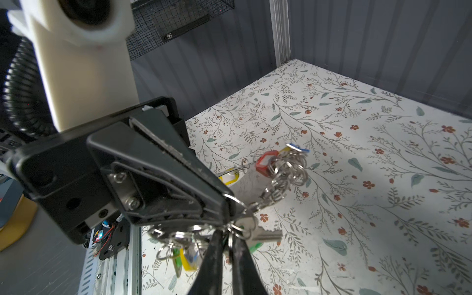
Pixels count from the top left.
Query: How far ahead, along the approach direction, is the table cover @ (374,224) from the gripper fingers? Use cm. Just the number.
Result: 11.9
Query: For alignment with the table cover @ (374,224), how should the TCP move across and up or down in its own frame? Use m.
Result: right: 0.241 / down: 0.143
